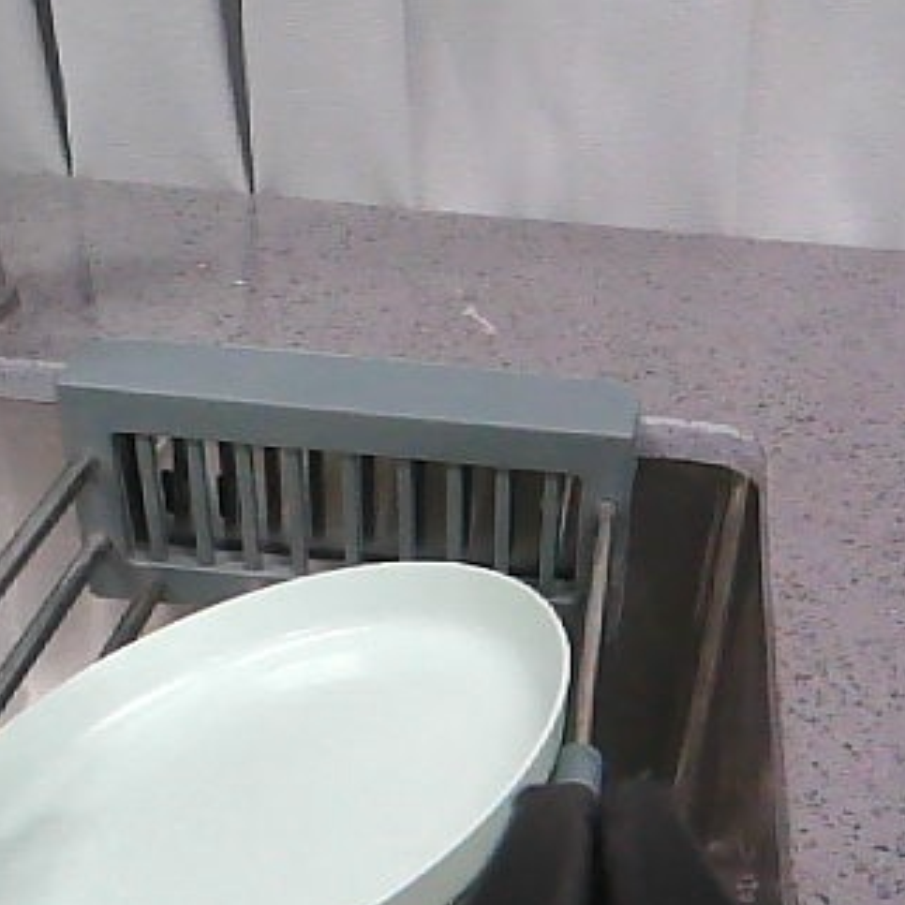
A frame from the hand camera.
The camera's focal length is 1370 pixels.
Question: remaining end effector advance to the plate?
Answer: About 9.0 inches along the axis.

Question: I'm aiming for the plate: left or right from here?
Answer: Pretty sure it's left.

